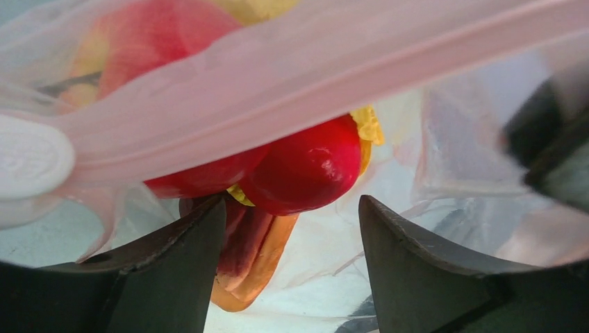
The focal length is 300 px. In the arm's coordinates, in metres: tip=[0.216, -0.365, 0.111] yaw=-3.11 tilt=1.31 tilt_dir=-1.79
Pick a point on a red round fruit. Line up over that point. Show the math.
Red round fruit: pixel (305, 166)
Spot straight below the gripper: (291, 202)
Offset right in the picture ≈ -0.016 m, after correcting for the viewing angle (in raw pixels, the point is right of the landing spot)
Offset up in the picture ≈ 0.009 m
Picture right, in the arm's axes = (cos(yaw), sin(yaw)) = (cos(-3.11), sin(-3.11)) = (-1.000, -0.032)
Picture up, in the arm's axes = (-sin(yaw), cos(yaw)) = (0.032, -1.000)
Move = offset right × picture right + offset up × picture up = -0.016 × (-1.000, -0.032) + 0.009 × (0.032, -1.000) = (0.016, -0.008) m
Goal = tip + move = (0.216, -0.365) + (0.016, -0.008) = (0.232, -0.373) m
Length of the move = √(0.016² + (-0.008)²) = 0.018 m
Lined up before the move (within 0.02 m)? 0.018 < 0.02, so yes
